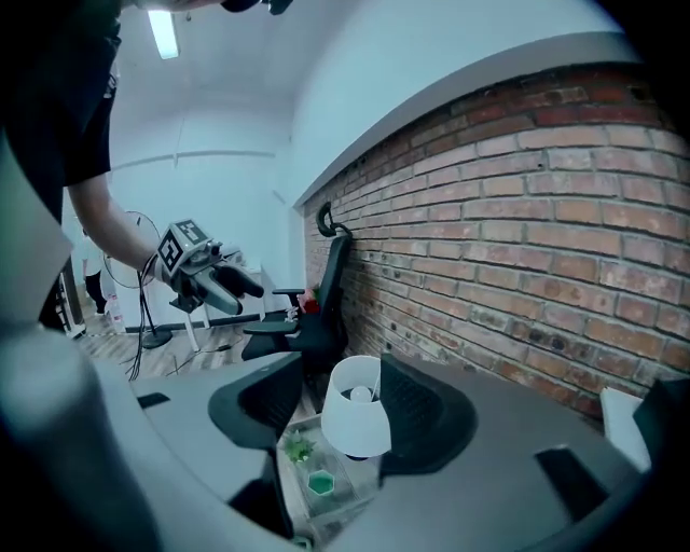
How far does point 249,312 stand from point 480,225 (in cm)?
233.9

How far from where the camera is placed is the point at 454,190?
0.413 m

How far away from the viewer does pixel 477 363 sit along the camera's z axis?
1.250 feet

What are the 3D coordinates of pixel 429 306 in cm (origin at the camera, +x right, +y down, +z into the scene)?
(31.2, 11.3, 54.2)

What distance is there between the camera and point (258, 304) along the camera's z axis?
1990mm

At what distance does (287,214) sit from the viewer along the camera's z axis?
188.7 cm

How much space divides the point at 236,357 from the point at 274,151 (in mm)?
2385

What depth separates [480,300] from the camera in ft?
1.251

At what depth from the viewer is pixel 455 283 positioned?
0.449 m

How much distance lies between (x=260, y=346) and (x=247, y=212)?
62.71 inches

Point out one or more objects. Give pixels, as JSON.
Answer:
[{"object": "lamp", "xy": [357, 408]}]

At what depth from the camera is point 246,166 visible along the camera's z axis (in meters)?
1.599

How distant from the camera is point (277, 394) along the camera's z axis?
0.067m

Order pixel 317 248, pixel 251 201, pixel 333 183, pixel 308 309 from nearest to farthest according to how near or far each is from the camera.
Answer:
pixel 333 183 < pixel 308 309 < pixel 317 248 < pixel 251 201

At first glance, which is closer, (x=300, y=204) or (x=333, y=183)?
(x=333, y=183)

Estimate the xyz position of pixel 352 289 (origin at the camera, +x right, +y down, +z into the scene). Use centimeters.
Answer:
(5.8, 9.0, 102.0)

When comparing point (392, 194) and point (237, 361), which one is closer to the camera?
point (392, 194)

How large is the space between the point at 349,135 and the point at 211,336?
2.265 meters
